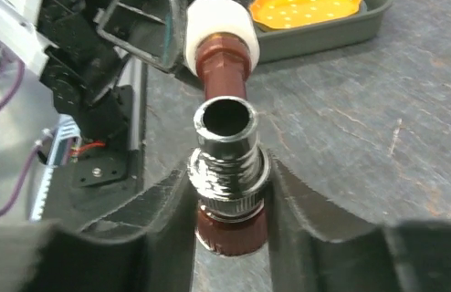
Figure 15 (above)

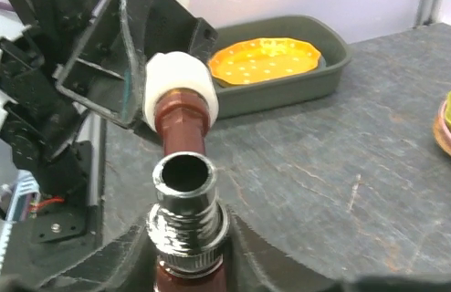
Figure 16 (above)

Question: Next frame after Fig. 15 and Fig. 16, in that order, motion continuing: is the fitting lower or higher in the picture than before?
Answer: lower

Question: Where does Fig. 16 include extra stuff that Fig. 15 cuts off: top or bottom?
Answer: top

